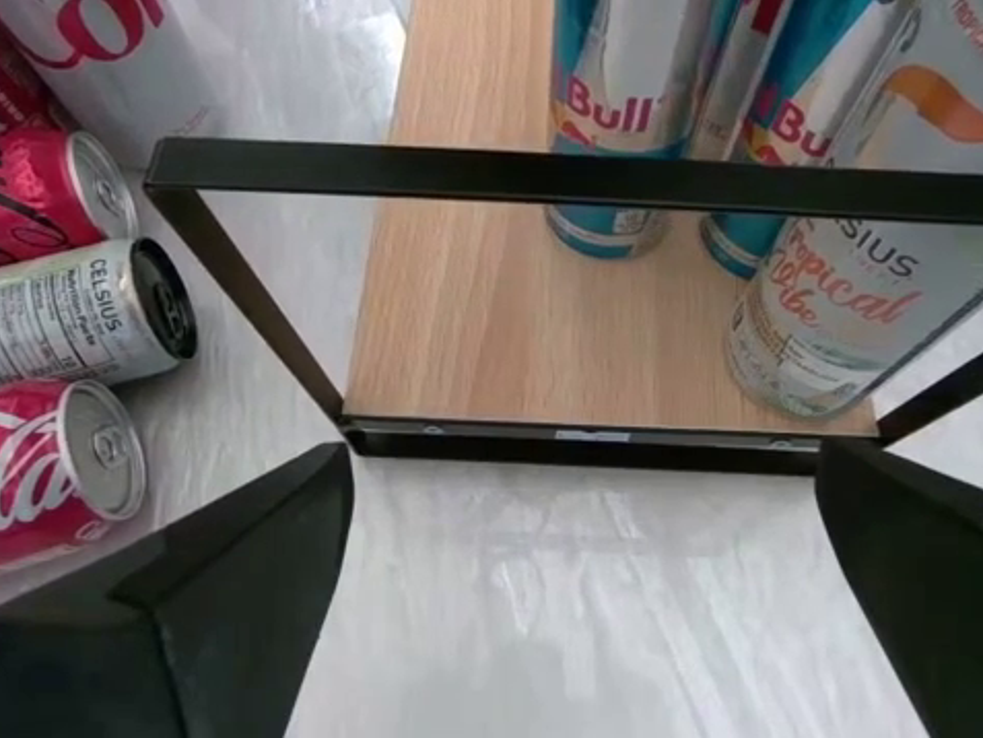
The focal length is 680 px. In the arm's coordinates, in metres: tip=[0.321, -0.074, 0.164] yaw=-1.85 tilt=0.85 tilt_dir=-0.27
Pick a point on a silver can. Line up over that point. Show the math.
Silver can: pixel (79, 314)
Going straight down, the gripper lands at: (558, 626)
Error right in the picture ≈ -0.180 m
Error up in the picture ≈ 0.103 m
Picture right, in the arm's axes = (cos(yaw), sin(yaw)) = (cos(-1.85), sin(-1.85)) = (-0.276, -0.961)
Picture up, in the arm's axes = (-sin(yaw), cos(yaw)) = (0.961, -0.276)
Move = error right × picture right + error up × picture up = -0.180 × (-0.276, -0.961) + 0.103 × (0.961, -0.276) = (0.149, 0.145) m
Goal = tip + move = (0.321, -0.074) + (0.149, 0.145) = (0.470, 0.071) m
Length of the move = √(0.149² + 0.145²) = 0.208 m
Lined up before moving (within 0.02 m)? 0.208 ≥ 0.02, so no
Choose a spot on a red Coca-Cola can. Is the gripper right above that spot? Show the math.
Red Coca-Cola can: pixel (5, 471)
Going straight down, the gripper lands at: (558, 626)
Error right in the picture ≈ -0.181 m
Error up in the picture ≈ 0.039 m
Picture right, in the arm's axes = (cos(yaw), sin(yaw)) = (cos(-1.85), sin(-1.85)) = (-0.276, -0.961)
Picture up, in the arm's axes = (-sin(yaw), cos(yaw)) = (0.961, -0.276)
Move = error right × picture right + error up × picture up = -0.181 × (-0.276, -0.961) + 0.039 × (0.961, -0.276) = (0.087, 0.163) m
Goal = tip + move = (0.321, -0.074) + (0.087, 0.163) = (0.408, 0.089) m
Length of the move = √(0.087² + 0.163²) = 0.185 m
Lined up (within 0.02 m)? 0.185 ≥ 0.02, so no
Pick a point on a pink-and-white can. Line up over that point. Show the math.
Pink-and-white can: pixel (106, 46)
Going straight down, the gripper lands at: (558, 626)
Error right in the picture ≈ -0.186 m
Error up in the picture ≈ 0.216 m
Picture right, in the arm's axes = (cos(yaw), sin(yaw)) = (cos(-1.85), sin(-1.85)) = (-0.276, -0.961)
Picture up, in the arm's axes = (-sin(yaw), cos(yaw)) = (0.961, -0.276)
Move = error right × picture right + error up × picture up = -0.186 × (-0.276, -0.961) + 0.216 × (0.961, -0.276) = (0.259, 0.119) m
Goal = tip + move = (0.321, -0.074) + (0.259, 0.119) = (0.580, 0.045) m
Length of the move = √(0.259² + 0.119²) = 0.285 m
Lined up before moving (within 0.02 m)? 0.285 ≥ 0.02, so no
